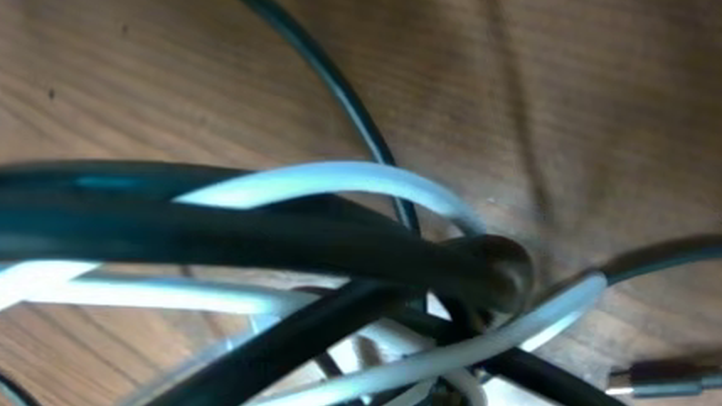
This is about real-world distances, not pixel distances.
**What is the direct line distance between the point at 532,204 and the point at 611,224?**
24 mm

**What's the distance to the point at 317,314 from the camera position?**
77 mm

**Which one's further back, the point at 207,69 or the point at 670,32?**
The point at 207,69

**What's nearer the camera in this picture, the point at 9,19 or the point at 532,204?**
The point at 532,204

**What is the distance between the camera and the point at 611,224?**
165 mm

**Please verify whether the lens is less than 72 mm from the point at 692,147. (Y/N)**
N

